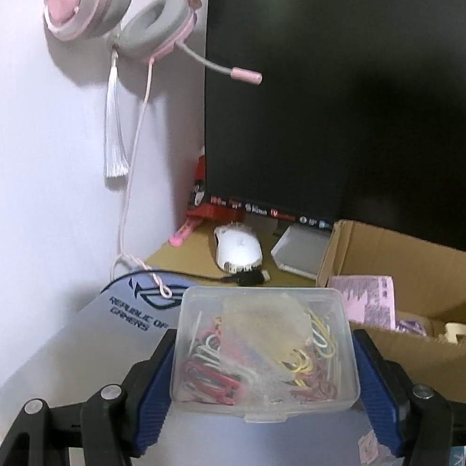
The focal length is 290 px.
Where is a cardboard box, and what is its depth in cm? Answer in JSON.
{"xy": [440, 284], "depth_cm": 29.8}
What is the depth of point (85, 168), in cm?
28.5
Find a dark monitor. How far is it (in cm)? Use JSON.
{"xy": [462, 100], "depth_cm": 19.1}
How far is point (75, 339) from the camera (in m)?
0.257
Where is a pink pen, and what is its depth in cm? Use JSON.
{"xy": [191, 223], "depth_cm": 48.1}
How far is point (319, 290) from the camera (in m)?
0.120
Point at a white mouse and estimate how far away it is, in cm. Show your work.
Location: (238, 246)
Edges: (215, 253), (259, 242)
Apparent size = sqrt((259 - 215)**2 + (253 - 242)**2) = 45 px
True size ~ 6.2 cm
Depth = focal length * true size / apparent size = 290 * 6.2 / 45 = 40.0 cm
